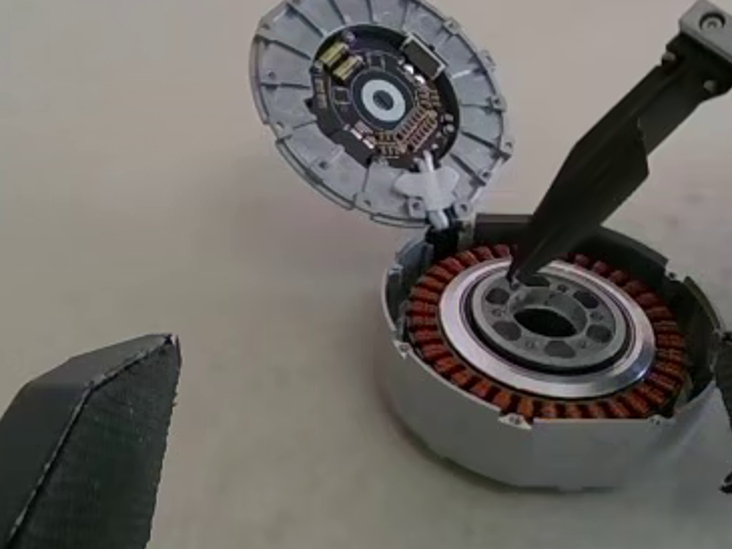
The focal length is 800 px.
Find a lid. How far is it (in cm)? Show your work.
Location: (382, 103)
Endpoints: (277, 8), (480, 188)
Apparent size = sqrt((480 - 277)**2 + (188 - 8)**2) = 271 px
True size ~ 8.2 cm
Distance = focal length * true size / apparent size = 800 * 8.2 / 271 = 24.2 cm
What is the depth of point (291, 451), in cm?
21.8
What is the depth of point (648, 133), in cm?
20.6
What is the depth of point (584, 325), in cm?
22.4
